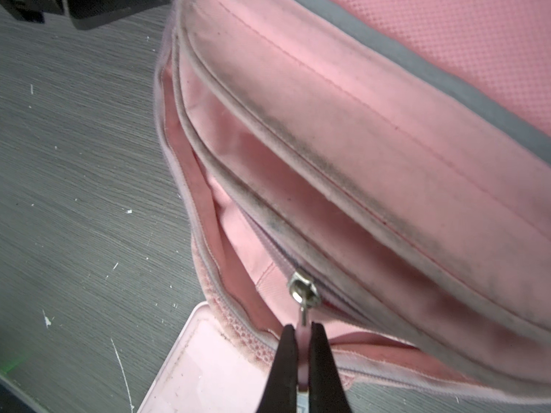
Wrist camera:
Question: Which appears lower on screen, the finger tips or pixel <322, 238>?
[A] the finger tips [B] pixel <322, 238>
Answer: A

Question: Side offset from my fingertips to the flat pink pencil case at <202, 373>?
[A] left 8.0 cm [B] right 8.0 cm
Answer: A

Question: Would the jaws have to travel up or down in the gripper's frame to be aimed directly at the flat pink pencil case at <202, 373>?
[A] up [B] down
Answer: B

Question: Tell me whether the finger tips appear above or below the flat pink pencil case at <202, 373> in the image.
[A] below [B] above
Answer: B

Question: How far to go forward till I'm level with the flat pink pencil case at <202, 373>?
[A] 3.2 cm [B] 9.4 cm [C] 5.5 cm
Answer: C

